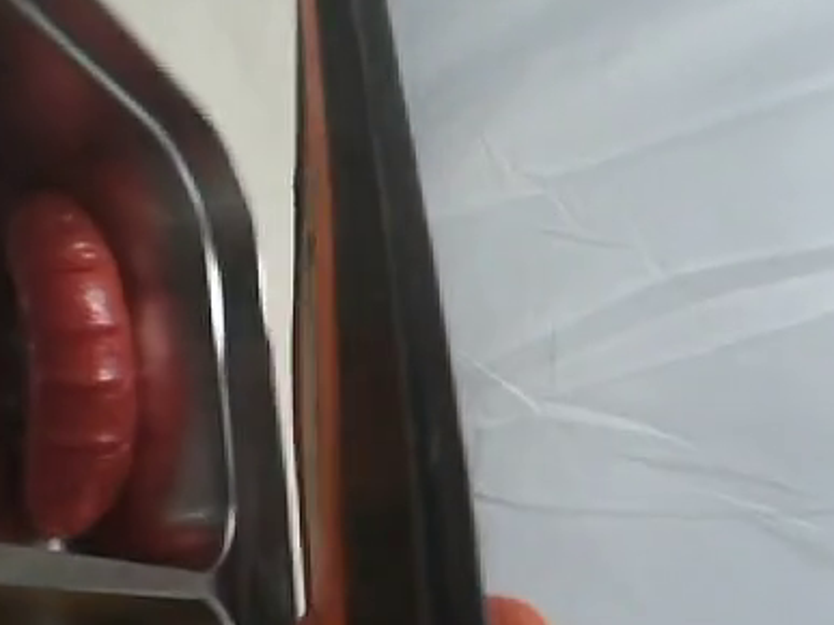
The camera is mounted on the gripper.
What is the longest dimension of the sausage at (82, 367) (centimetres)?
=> 8.9 cm or so.
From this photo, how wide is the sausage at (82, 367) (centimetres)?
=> Somewhere near 2.6 cm.
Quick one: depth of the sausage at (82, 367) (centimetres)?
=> Roughly 27.4 cm from the viewpoint.
